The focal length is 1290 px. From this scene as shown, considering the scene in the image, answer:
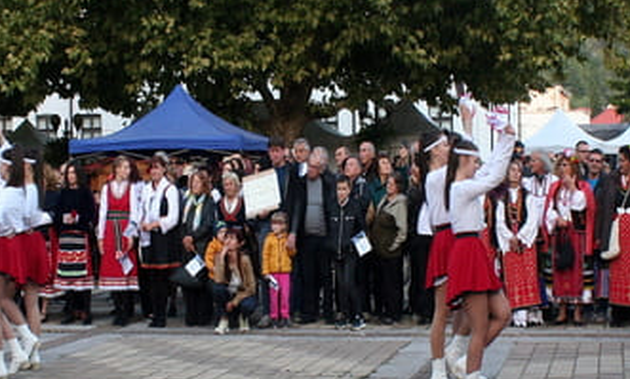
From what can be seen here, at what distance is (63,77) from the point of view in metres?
26.9

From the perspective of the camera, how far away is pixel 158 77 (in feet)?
80.8

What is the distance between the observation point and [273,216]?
1450 cm

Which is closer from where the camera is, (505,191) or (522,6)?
(505,191)

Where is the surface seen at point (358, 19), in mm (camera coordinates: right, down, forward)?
(787, -3041, 23000)

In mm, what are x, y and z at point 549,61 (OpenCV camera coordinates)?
(4553, -2481, 24997)

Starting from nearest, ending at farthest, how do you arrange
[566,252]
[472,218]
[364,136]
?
[472,218]
[566,252]
[364,136]

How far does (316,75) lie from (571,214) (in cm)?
1085

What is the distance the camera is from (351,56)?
25.4 m

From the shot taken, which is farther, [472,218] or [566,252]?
[566,252]

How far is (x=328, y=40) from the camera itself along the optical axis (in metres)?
24.2

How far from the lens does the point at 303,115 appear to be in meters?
26.7

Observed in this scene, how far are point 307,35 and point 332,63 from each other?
958 millimetres

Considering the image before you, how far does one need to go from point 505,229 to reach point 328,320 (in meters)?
4.38

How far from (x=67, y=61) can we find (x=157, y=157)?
397 inches

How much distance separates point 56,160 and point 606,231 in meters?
17.3

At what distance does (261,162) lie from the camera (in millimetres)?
17783

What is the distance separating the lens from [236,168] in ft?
50.5

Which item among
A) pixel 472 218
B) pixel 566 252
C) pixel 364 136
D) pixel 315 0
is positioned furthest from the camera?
pixel 364 136

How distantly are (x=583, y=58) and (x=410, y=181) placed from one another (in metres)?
13.0

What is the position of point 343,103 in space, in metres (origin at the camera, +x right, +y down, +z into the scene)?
(0.57, -1.72, 25.81)

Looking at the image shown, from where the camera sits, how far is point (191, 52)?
2297 centimetres

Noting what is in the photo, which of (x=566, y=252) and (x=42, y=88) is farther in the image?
(x=42, y=88)
